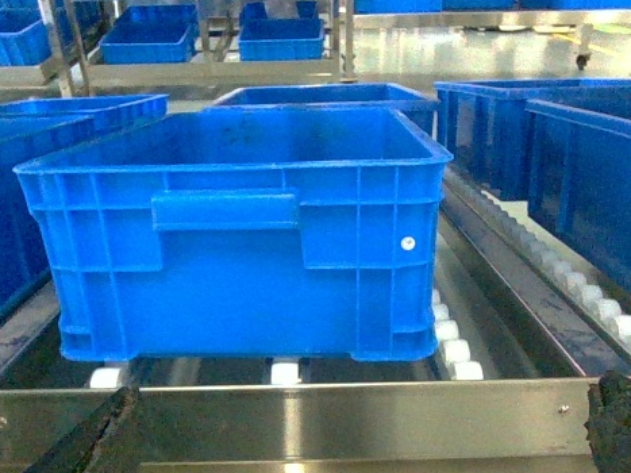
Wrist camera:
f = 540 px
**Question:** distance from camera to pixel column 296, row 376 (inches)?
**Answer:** About 16.8in.

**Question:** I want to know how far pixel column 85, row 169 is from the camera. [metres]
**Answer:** About 0.383m.

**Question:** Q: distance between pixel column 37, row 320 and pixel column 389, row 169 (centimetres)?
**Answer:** About 33.4cm.

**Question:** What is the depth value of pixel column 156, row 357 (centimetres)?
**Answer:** About 44.0cm.

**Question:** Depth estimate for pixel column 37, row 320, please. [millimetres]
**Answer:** About 471mm.

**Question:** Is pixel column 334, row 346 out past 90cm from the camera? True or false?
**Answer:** False.

